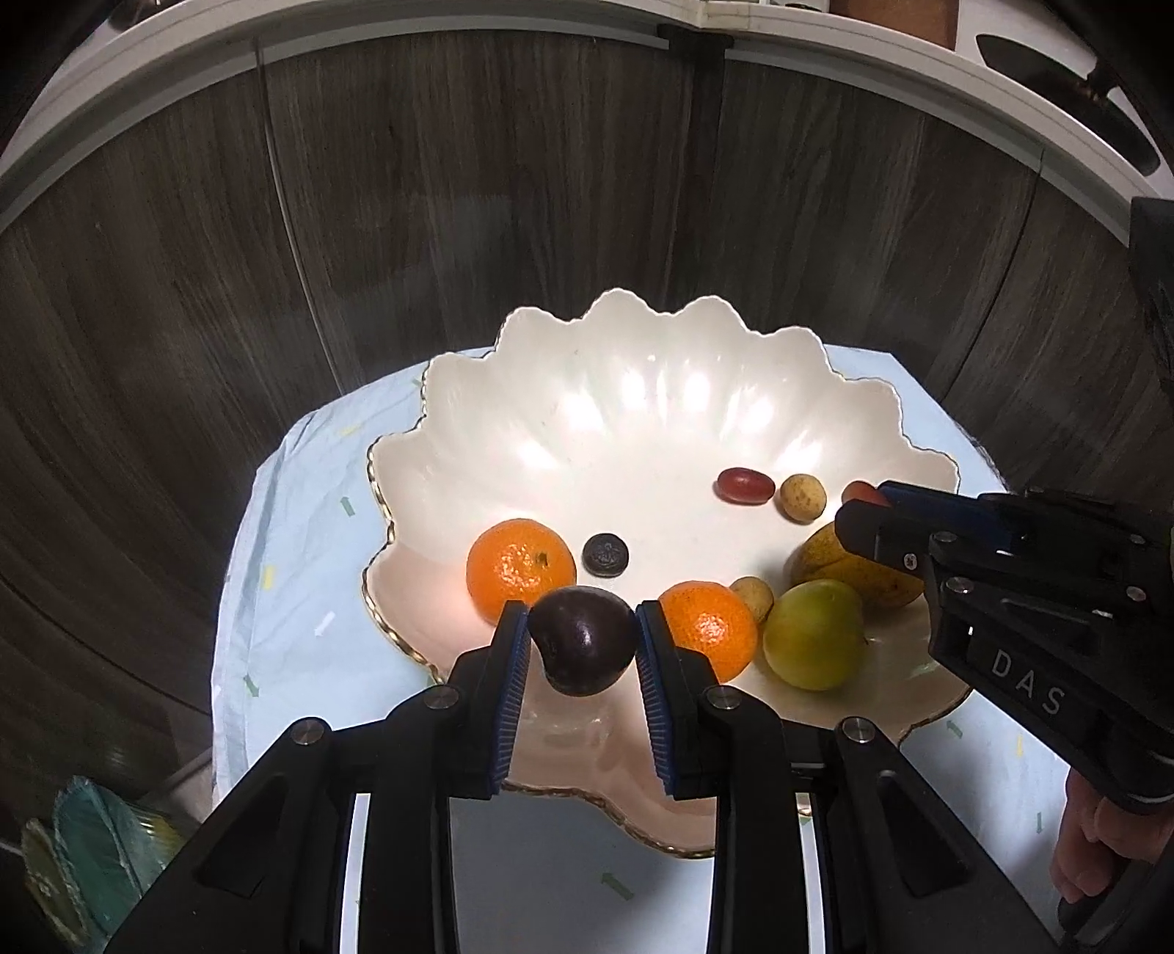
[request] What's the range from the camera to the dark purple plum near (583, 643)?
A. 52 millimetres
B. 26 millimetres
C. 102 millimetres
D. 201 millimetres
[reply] C.
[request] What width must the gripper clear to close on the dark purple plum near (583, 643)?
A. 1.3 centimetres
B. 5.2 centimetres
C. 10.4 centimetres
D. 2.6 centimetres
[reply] D.
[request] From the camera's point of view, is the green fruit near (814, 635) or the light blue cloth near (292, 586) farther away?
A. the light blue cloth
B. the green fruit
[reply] A.
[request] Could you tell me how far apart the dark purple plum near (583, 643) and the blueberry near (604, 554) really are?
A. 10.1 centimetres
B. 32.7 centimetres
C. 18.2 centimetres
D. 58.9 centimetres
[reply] A.
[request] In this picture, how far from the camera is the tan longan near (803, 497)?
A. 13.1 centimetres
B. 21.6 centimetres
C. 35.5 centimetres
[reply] B.
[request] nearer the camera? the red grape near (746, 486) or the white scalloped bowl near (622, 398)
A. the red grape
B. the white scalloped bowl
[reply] A.
